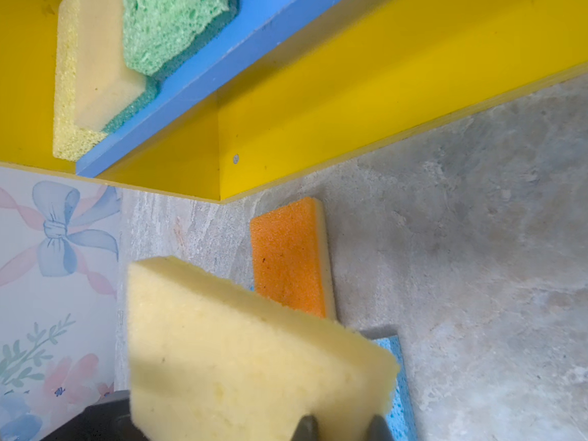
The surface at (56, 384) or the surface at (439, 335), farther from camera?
The surface at (56, 384) is more distant.

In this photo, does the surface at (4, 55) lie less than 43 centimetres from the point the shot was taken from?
yes

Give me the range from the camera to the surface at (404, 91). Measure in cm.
I'd say 24.2 centimetres.

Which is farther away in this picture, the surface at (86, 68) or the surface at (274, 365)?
The surface at (86, 68), by depth.

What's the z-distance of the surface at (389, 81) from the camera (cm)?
Looks like 25.2 centimetres.

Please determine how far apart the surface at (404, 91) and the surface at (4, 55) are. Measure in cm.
Around 29.2 centimetres, point to point.

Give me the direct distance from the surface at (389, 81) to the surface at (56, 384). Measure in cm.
64.6 centimetres or so.

